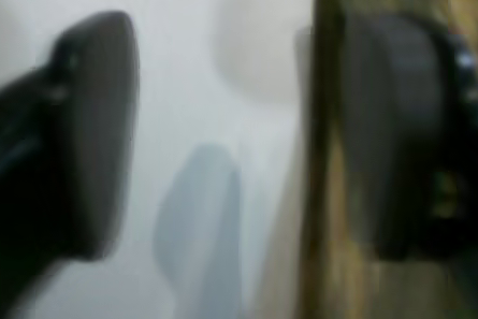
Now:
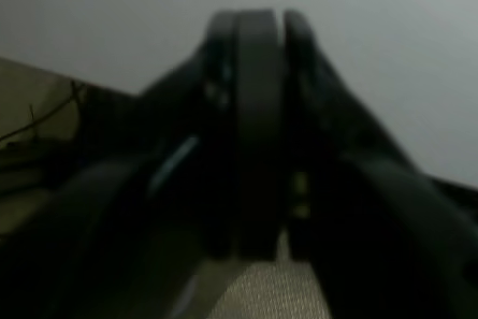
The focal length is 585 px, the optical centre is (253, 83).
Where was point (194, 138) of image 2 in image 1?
on the gripper
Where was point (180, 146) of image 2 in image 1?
on the gripper
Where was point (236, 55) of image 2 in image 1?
on the gripper
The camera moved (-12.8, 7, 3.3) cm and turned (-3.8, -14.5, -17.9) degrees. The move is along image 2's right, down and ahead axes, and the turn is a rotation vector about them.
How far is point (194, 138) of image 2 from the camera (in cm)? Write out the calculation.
Match in image 1: it moves with the camera, so can't triangulate
Depth ≈ 8.9 cm
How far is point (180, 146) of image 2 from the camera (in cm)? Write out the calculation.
Match in image 1: it moves with the camera, so can't triangulate
Depth ≈ 8.6 cm
